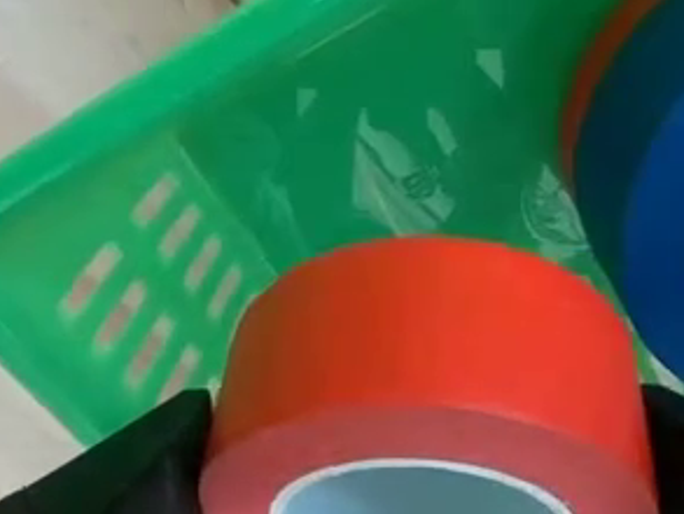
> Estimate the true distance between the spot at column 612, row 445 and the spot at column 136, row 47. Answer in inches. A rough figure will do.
~4 in.
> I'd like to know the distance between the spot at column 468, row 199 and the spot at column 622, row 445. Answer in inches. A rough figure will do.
~3 in.
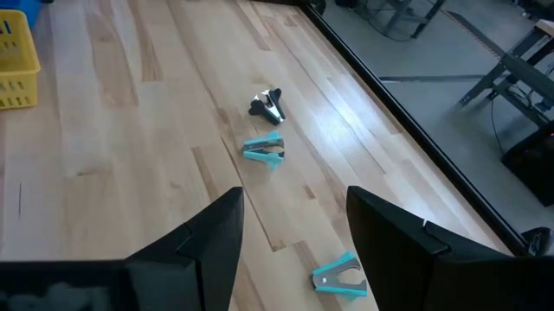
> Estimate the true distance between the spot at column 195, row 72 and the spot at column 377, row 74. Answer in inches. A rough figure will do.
~96 in.
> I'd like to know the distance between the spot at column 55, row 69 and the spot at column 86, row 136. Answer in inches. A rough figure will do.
~5 in.
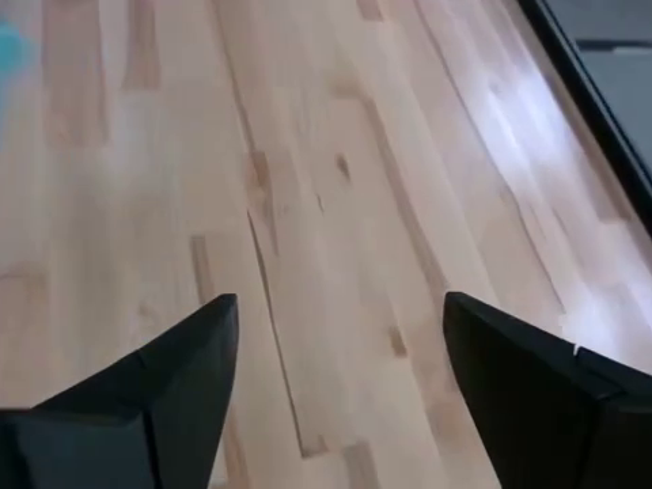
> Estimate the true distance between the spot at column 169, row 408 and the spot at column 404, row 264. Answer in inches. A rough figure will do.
~11 in.
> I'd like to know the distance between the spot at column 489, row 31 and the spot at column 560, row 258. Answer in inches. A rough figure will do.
~10 in.
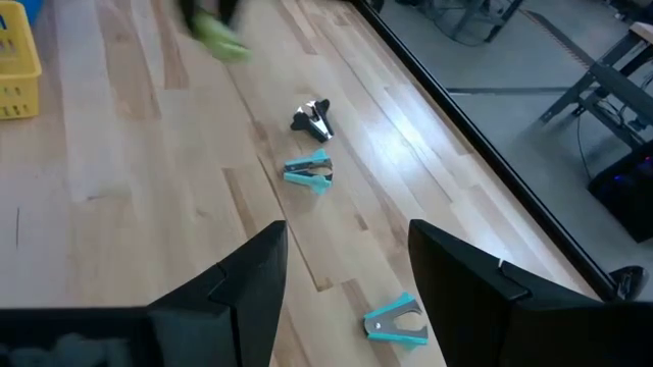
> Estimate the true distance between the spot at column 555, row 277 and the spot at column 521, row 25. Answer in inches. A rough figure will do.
~183 in.
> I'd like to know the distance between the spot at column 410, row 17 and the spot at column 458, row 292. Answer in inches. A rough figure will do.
~139 in.
